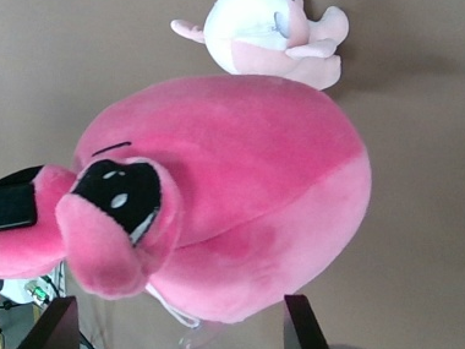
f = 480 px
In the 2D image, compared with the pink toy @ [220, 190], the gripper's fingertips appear lower.
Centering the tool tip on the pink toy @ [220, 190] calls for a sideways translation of 1.5 centimetres right.
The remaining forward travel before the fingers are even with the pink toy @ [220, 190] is 3.8 centimetres.
